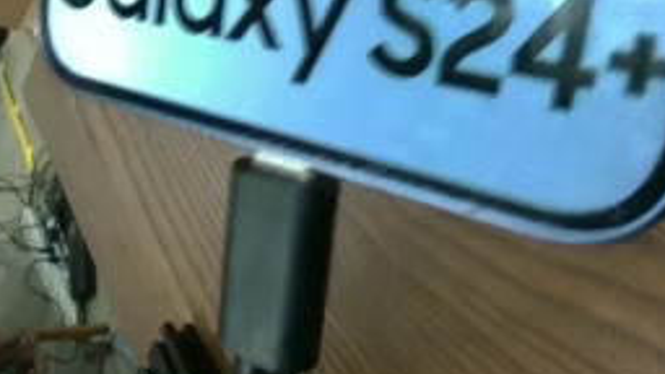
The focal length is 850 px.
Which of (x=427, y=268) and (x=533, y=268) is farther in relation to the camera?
(x=427, y=268)

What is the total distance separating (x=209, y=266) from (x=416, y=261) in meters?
0.163

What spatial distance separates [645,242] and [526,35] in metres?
0.237

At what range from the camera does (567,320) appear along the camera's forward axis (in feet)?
0.996

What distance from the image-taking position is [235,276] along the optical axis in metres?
0.090

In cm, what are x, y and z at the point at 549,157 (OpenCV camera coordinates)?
(1.7, -0.2, 6.7)

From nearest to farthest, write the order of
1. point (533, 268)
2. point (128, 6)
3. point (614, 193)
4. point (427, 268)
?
point (614, 193)
point (128, 6)
point (533, 268)
point (427, 268)

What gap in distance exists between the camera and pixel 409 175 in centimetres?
7.4

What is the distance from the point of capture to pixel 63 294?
250.0 cm

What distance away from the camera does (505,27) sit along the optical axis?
0.068 meters

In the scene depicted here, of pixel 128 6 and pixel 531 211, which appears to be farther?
pixel 128 6

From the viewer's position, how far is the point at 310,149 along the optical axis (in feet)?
0.260

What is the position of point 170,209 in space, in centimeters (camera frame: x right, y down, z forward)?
(-10.3, 1.3, 53.1)

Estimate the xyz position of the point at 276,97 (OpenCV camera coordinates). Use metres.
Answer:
(-0.005, -0.009, 0.081)

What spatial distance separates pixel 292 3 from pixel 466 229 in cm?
27.4

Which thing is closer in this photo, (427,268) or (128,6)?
(128,6)

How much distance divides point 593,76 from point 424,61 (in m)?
0.014

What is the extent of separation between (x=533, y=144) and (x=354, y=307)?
0.326 metres

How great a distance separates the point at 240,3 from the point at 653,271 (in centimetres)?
23.3

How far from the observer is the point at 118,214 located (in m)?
0.586

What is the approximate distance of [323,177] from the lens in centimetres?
8.2

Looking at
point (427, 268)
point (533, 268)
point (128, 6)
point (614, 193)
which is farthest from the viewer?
point (427, 268)

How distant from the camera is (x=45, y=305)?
2.592 m
